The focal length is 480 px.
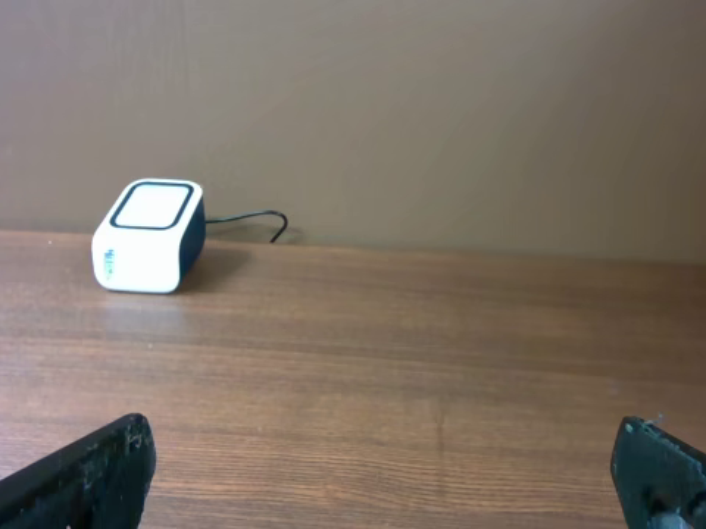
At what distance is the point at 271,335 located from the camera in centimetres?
44.8

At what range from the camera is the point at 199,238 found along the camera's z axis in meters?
0.555

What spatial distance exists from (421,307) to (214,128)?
332 millimetres

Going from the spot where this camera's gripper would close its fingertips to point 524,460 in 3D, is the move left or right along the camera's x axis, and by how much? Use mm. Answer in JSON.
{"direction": "right", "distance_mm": 112}

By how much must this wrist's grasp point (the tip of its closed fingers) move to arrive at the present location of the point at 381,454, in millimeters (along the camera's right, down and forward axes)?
(14, 95, 229)

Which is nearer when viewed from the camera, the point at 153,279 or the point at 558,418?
the point at 558,418

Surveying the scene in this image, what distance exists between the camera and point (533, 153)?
1.884 feet

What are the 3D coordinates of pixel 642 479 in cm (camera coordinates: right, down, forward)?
(5.1, 3.8, 8.1)

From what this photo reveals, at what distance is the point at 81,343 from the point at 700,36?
2.329ft

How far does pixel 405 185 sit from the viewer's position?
603 mm

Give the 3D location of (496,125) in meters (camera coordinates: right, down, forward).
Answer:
(0.173, -0.168, 0.564)

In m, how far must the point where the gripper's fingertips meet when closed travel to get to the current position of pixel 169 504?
0.248

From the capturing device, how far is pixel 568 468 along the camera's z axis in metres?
0.313

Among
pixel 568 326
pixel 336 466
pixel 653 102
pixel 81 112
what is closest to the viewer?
pixel 336 466

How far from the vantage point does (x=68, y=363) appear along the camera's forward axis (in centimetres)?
40.4

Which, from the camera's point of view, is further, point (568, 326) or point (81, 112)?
point (81, 112)

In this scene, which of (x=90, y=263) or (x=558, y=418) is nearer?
(x=558, y=418)

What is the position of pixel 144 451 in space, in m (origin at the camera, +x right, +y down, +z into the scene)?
(-0.040, 0.036, 0.095)

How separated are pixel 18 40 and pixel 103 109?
0.358 feet

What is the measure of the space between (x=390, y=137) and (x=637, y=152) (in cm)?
30.6

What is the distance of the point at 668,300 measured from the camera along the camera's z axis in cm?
52.7

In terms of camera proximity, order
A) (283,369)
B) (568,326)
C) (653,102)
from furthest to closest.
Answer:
1. (653,102)
2. (568,326)
3. (283,369)

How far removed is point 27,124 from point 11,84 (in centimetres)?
4.6

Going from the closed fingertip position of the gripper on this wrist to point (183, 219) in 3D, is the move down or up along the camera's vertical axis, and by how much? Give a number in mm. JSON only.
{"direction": "up", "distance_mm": 82}

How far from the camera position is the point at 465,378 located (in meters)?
0.397

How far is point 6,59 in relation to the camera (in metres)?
0.571

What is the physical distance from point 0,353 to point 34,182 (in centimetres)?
30.5
